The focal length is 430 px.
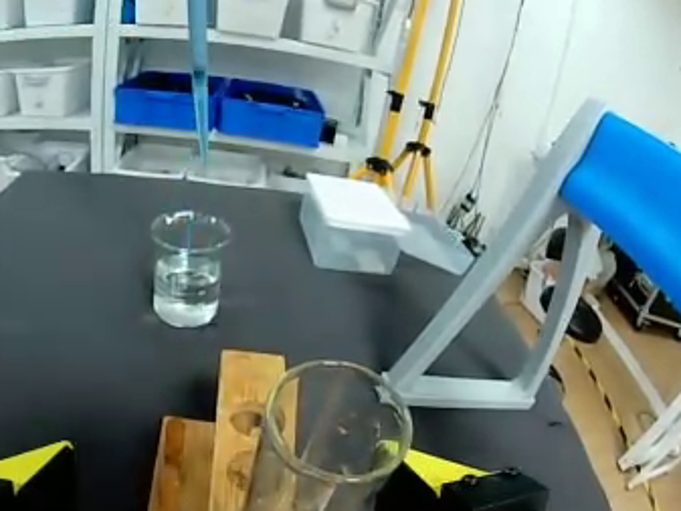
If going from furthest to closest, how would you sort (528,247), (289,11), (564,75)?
(564,75)
(289,11)
(528,247)

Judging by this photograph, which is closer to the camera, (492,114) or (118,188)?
(118,188)

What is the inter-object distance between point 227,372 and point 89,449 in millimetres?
120

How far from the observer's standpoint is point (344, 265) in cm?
49.3

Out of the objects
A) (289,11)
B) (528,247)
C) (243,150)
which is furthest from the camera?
(243,150)

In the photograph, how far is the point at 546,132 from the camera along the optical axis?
2.487 m

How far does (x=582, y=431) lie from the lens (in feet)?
5.067

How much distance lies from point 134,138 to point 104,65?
53.6cm

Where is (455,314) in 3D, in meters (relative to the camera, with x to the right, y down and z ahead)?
(0.085, 0.040, 0.301)

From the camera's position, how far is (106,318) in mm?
326

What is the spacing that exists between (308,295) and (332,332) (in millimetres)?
55

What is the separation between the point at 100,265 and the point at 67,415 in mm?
191

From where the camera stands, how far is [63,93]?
1425 mm

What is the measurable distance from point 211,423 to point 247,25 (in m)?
1.540

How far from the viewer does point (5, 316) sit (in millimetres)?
285

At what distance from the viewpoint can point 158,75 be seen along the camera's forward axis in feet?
6.171

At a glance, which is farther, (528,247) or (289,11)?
(289,11)

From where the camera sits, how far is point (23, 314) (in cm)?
29.5

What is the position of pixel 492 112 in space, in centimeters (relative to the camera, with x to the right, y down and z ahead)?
(93.2, -84.4, 233.0)

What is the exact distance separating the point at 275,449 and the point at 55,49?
94.30 inches

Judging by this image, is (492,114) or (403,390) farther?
(492,114)

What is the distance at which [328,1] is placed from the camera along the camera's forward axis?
1.405 m

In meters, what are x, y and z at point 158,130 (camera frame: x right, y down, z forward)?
(-0.706, -0.525, 1.564)
